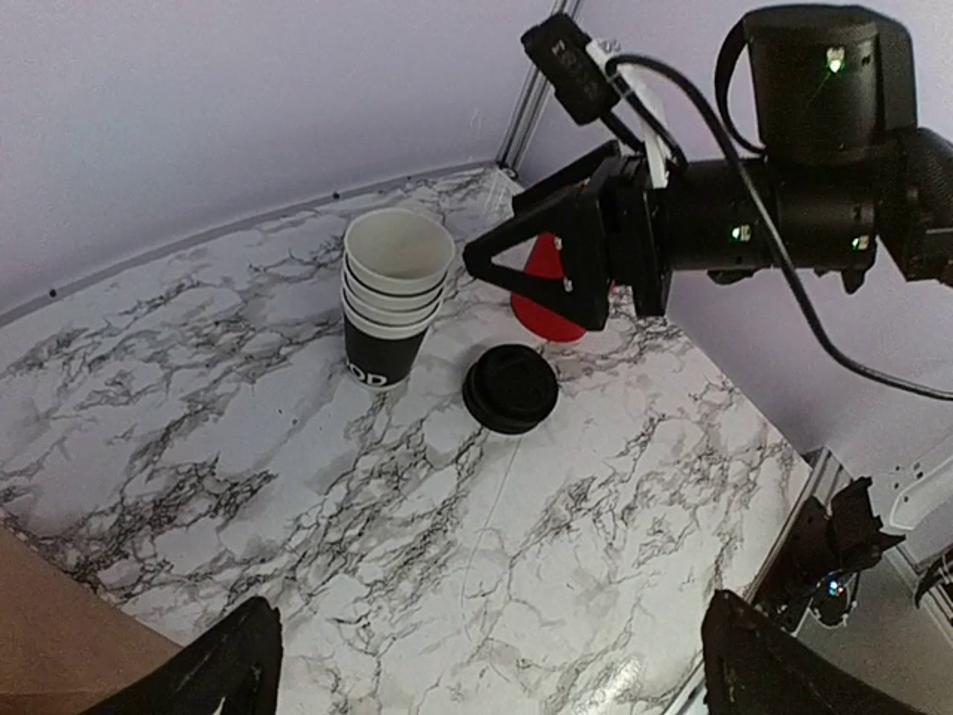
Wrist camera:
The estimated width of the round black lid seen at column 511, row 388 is 8.5 cm.
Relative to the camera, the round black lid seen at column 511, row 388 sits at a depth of 48.3 cm.
